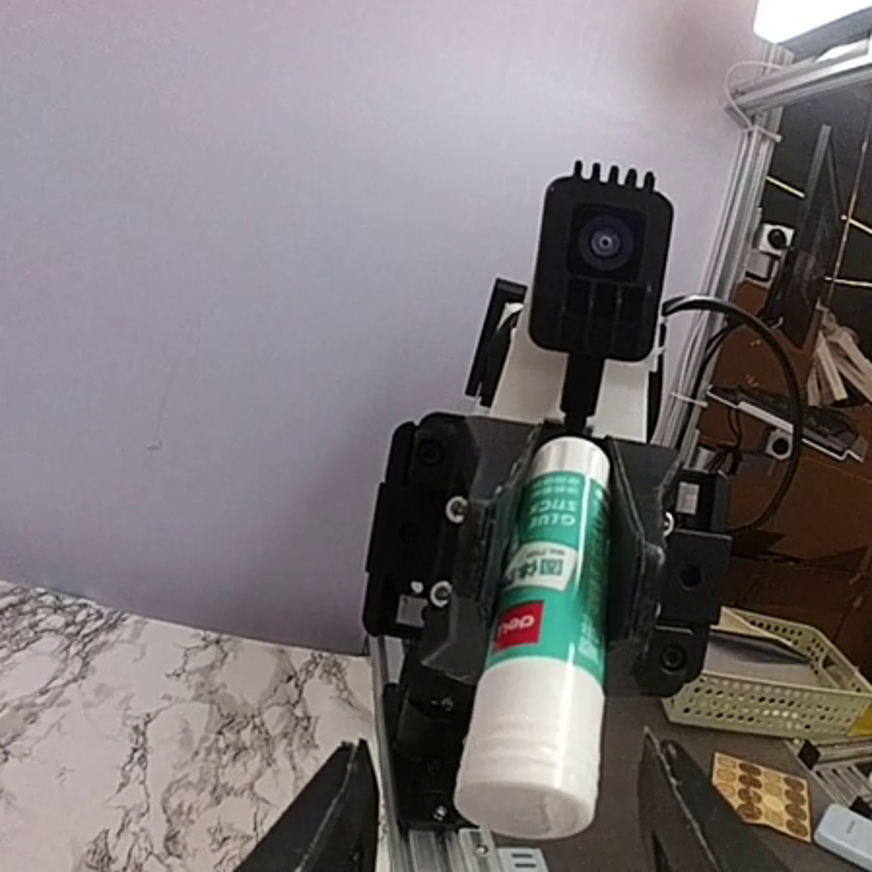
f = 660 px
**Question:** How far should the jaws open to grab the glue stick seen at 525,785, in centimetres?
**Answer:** A grasp on the glue stick seen at 525,785 requires a jaw opening of about 1.7 centimetres.

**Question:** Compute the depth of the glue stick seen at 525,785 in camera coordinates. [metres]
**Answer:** The glue stick seen at 525,785 sits 0.075 metres from the camera.

